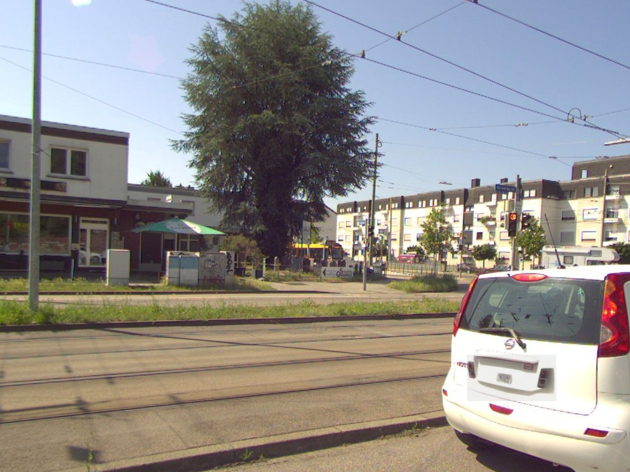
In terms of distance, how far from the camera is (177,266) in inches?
876

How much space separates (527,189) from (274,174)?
48.1 meters

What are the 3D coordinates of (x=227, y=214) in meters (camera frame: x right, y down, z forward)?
(-5.98, -1.43, 36.54)

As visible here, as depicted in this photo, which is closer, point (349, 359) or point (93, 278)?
point (349, 359)

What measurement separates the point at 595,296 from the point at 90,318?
885 centimetres

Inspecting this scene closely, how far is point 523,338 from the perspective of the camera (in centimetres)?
357

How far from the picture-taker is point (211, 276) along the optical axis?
903 inches

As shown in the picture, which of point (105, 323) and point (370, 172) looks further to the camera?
point (370, 172)

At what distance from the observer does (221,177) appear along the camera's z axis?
121 feet

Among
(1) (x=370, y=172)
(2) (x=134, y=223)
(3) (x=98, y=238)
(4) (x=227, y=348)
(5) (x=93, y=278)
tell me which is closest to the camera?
(4) (x=227, y=348)

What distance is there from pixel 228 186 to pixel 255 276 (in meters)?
15.5

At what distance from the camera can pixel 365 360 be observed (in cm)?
764

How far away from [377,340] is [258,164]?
2965 cm

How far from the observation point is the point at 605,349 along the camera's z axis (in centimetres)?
326

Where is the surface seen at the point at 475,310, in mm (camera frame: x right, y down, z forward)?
(1253, 565, 4143)

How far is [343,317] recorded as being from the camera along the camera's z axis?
1239 cm

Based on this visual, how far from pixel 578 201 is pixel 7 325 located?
2888 inches

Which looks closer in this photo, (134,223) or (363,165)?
(134,223)

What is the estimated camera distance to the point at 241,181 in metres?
40.7

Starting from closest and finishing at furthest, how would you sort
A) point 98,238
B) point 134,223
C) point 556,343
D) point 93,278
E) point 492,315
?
point 556,343 → point 492,315 → point 93,278 → point 134,223 → point 98,238

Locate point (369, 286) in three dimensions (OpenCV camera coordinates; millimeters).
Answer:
(2755, 2475, 27201)

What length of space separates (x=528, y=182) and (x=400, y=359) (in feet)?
237

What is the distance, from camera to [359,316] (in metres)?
12.8
